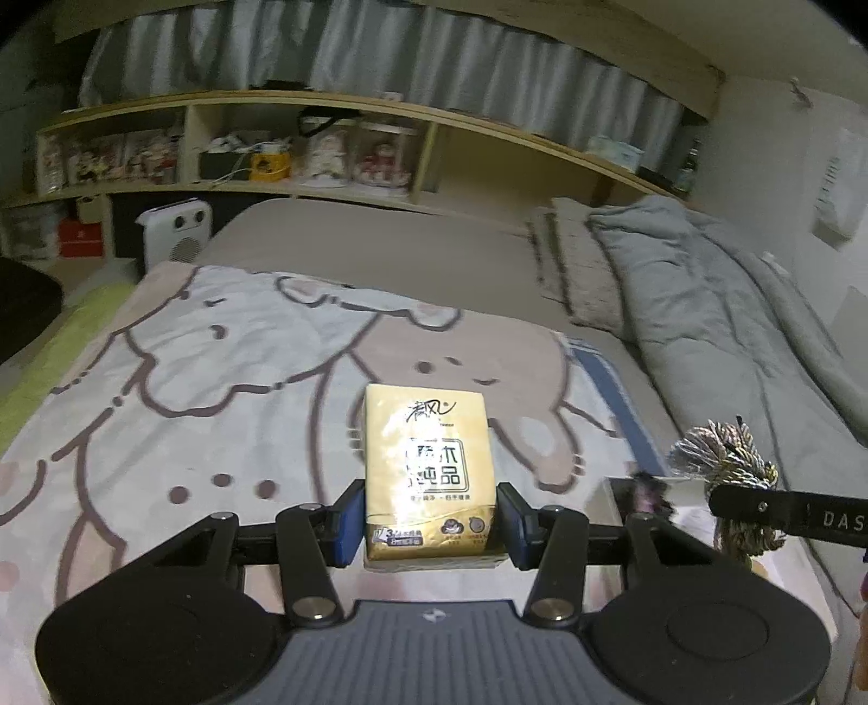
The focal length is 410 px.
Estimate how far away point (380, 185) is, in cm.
105.6
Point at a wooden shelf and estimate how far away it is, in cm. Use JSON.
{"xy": [379, 103], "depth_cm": 84.2}
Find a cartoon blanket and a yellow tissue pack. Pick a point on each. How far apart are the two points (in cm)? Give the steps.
Cartoon blanket: pixel (216, 391), depth ~ 40.1 cm
Yellow tissue pack: pixel (428, 472), depth ~ 14.0 cm
Difference across the image ~ 23.8 cm
Depth difference = 40.1 - 14.0 = 26.1 cm
Straight-line distance = sqrt(difference across the image**2 + depth difference**2) = sqrt(23.8**2 + 26.1**2) = 35.3 cm
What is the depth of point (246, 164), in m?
0.962
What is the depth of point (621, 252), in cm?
77.0
